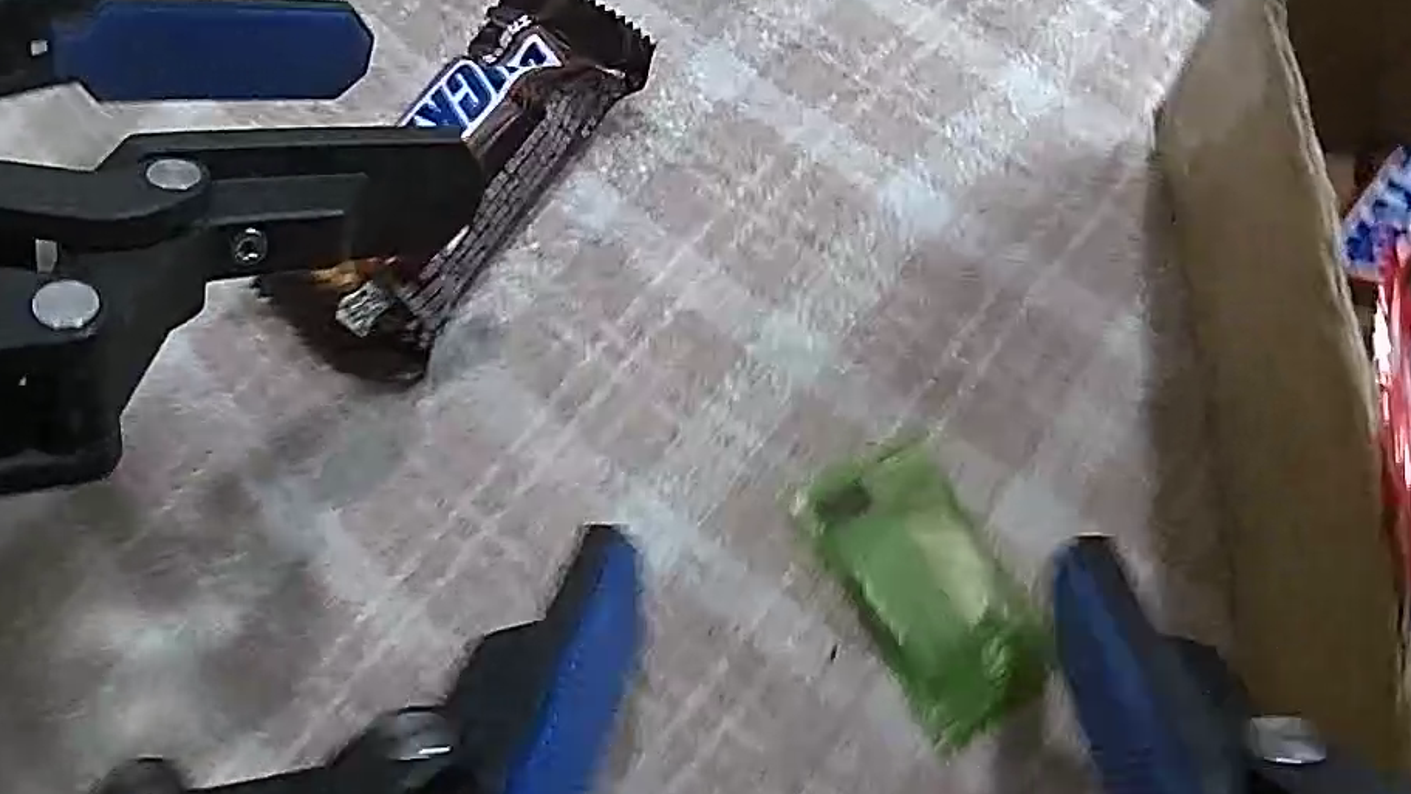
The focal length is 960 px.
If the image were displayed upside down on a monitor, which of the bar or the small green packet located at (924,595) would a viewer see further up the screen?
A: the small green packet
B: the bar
A
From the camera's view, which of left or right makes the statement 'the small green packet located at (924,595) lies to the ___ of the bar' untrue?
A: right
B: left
B
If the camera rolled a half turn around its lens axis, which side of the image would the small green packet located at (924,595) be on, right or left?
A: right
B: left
B
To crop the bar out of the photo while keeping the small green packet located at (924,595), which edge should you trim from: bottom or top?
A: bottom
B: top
B
